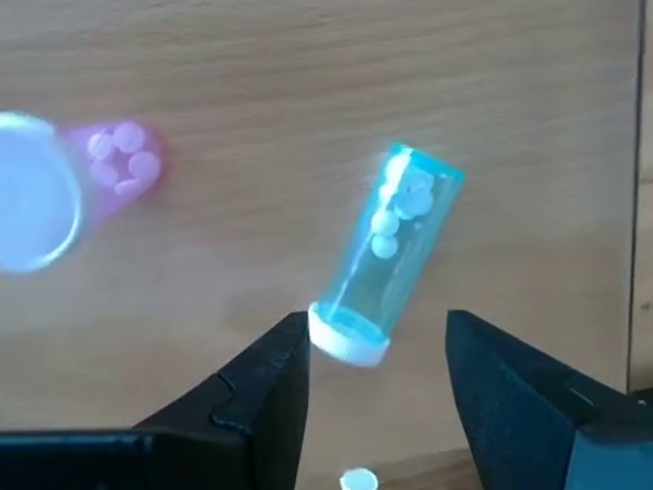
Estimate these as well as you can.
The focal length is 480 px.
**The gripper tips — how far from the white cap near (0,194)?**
~80mm

